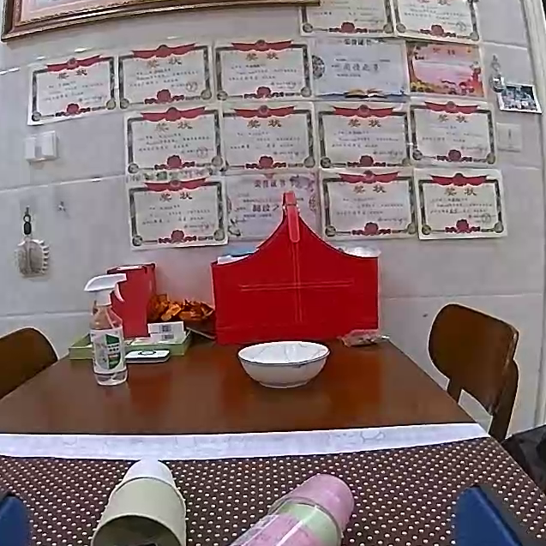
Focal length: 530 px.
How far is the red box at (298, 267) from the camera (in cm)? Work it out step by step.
Physical span ≈ 41.8 cm
Opposite edges: (211, 272), (378, 264)
Span in pixels = √((378 - 211)² + (272 - 264)²) = 167 px
Distance from the camera = focal length × physical span / span in pixels = 530 × 41.8 / 167 = 132.7 cm
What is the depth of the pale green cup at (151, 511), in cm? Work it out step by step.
Physical span ≈ 6.9 cm
Opposite edges: (107, 503), (186, 519)
Span in pixels = √((186 - 107)² + (519 - 503)²) = 81 px
Distance from the camera = focal length × physical span / span in pixels = 530 × 6.9 / 81 = 45.1 cm
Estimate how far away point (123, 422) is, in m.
0.824
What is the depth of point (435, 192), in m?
1.422
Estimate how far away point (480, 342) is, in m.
1.091
